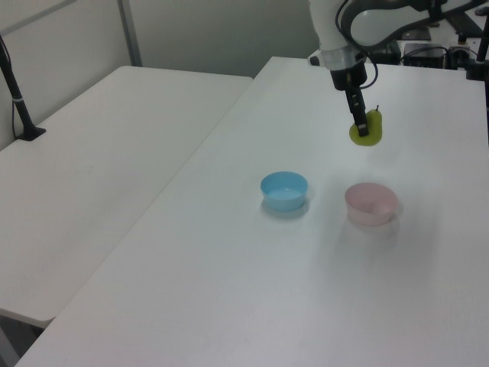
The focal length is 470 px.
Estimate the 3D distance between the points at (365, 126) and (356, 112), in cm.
6.1
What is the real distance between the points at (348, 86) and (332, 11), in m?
0.168
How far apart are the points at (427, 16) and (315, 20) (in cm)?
23.3
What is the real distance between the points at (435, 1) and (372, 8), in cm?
10.4
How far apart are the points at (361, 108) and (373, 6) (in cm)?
24.5
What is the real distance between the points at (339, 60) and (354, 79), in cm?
5.9
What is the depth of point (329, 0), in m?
0.925
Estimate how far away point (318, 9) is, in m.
0.943
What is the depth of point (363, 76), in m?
1.028
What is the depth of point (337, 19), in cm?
94.3
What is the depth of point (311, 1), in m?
0.950
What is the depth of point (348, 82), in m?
1.025
